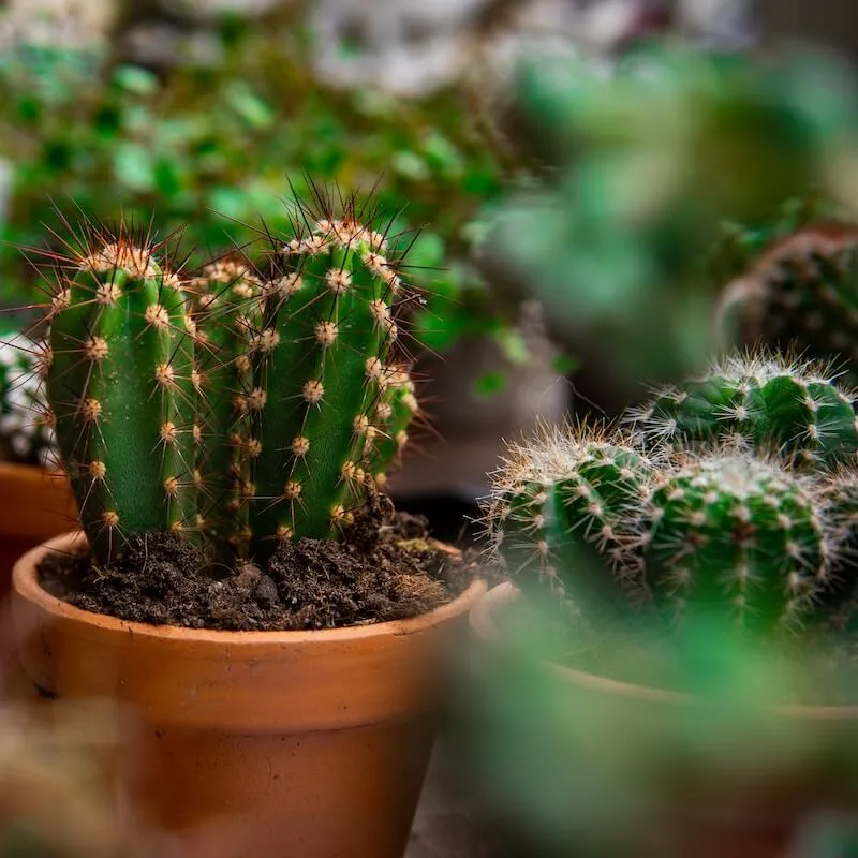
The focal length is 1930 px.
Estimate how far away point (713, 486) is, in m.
0.385
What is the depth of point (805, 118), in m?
0.226
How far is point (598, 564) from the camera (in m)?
0.399
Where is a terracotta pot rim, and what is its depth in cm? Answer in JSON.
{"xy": [210, 634], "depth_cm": 41.1}
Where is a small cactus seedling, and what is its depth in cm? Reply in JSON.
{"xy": [322, 378], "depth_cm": 42.9}
